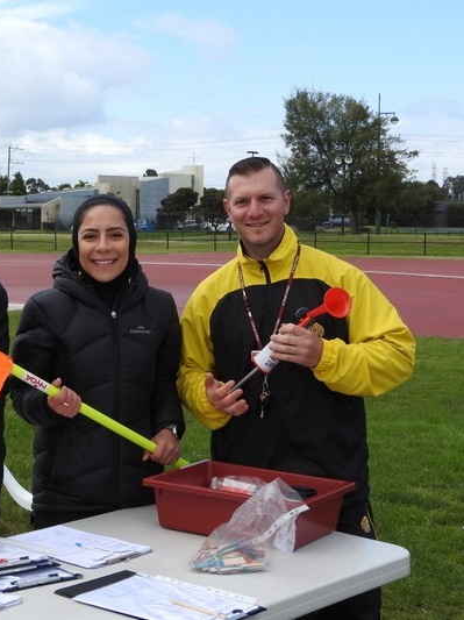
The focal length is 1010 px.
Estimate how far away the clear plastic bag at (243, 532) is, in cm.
280.3
